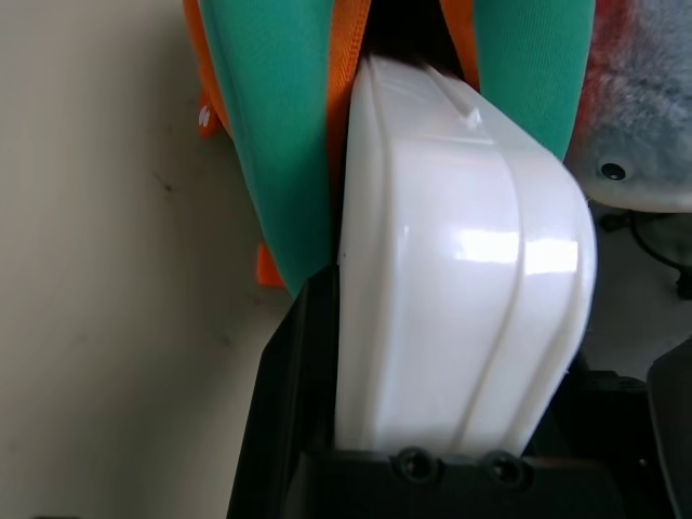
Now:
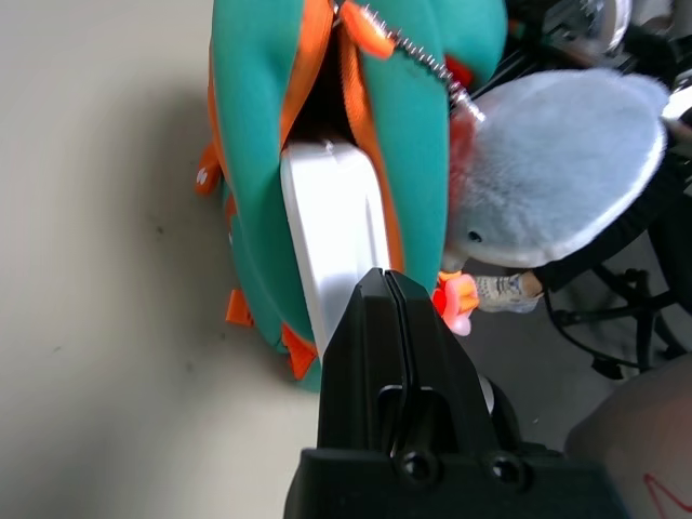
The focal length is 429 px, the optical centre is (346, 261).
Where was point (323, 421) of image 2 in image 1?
on the gripper
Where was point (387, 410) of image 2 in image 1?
on the gripper
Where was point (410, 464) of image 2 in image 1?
on the gripper
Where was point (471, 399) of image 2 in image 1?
on the gripper
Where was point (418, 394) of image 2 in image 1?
on the gripper
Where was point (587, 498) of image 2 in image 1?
on the gripper
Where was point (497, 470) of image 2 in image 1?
on the gripper
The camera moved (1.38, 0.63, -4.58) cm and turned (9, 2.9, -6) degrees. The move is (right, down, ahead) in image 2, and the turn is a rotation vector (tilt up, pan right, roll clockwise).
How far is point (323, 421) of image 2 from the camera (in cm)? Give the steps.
Match in image 1: it moves with the camera, so can't triangulate
Estimated depth ≈ 7.9 cm
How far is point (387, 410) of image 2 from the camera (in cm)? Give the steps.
Match in image 1: it moves with the camera, so can't triangulate
Estimated depth ≈ 8.6 cm
